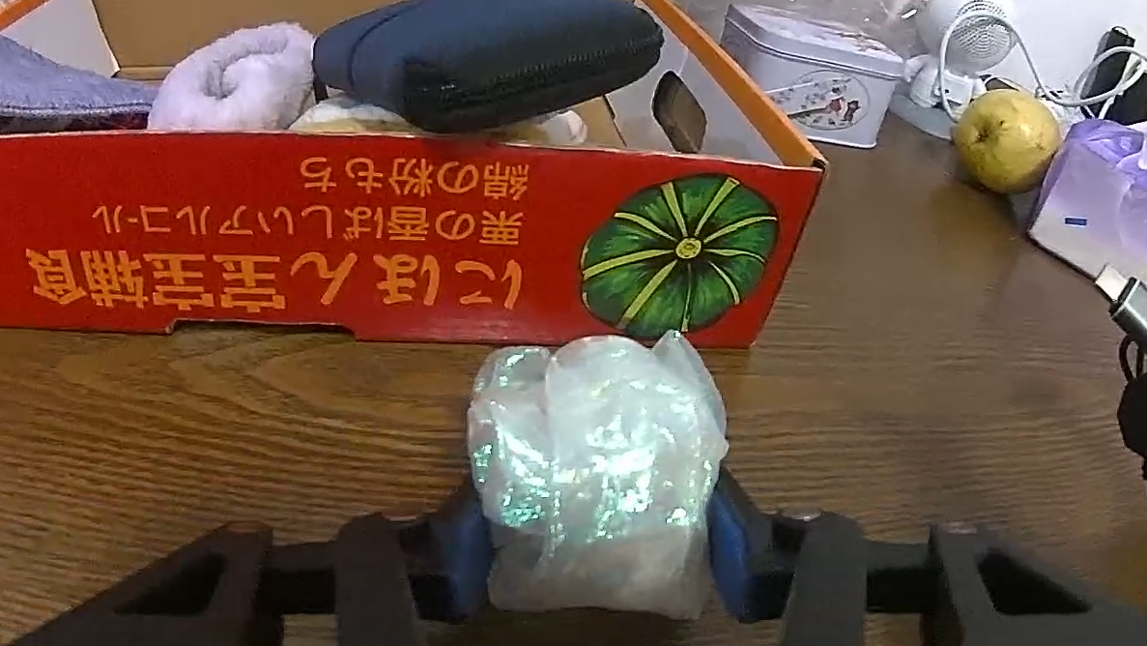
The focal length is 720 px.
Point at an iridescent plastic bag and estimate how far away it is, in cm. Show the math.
Location: (593, 444)
Edge pixels: (592, 338), (605, 607)
Apparent size = √((605 − 592)² + (607 − 338)²) = 269 px
Actual size ≈ 5.0 cm
Depth = focal length × actual size ÷ apparent size = 720 × 5.0 ÷ 269 = 13.4 cm
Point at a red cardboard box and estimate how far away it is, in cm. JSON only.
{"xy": [673, 221], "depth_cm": 20.0}
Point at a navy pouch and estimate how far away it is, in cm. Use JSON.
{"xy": [470, 60], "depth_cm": 15.3}
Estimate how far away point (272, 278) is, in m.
0.186
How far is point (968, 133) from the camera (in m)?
0.412
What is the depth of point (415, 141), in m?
0.168
